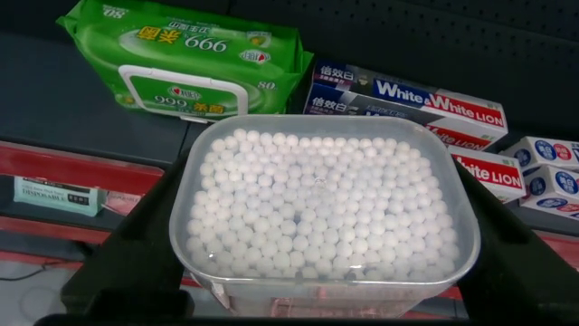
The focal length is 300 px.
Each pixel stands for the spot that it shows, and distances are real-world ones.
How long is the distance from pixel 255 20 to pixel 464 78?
32.3 centimetres

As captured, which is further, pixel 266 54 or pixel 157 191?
pixel 266 54

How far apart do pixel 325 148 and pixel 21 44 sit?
1.468 feet

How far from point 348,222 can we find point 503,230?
4.1 centimetres

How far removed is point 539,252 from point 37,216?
85.1cm

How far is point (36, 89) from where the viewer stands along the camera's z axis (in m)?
0.341

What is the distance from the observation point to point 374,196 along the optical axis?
0.284 ft

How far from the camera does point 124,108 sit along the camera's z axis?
34.6cm

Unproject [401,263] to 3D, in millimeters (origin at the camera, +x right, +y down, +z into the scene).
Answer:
(30, 25, 76)

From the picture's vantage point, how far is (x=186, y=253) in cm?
7.7

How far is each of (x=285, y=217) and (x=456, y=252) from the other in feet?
0.148

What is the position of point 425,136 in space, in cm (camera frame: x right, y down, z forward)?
(4.6, -0.9, 9.9)

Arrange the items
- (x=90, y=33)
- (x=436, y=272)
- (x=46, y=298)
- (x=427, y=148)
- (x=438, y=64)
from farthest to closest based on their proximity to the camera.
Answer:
(x=46, y=298)
(x=438, y=64)
(x=90, y=33)
(x=427, y=148)
(x=436, y=272)

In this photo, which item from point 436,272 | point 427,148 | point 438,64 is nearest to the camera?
point 436,272

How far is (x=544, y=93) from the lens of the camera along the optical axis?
1.457 feet

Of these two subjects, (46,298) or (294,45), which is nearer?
(294,45)

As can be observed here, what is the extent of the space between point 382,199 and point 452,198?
0.79 inches

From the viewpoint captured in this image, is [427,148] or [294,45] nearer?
[427,148]

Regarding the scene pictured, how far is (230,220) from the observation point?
0.082m

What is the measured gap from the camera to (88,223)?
2.221 ft

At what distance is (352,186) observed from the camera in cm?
8.9

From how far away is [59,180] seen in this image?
33.1 centimetres

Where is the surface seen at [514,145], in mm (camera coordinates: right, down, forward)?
(285, -23, 371)
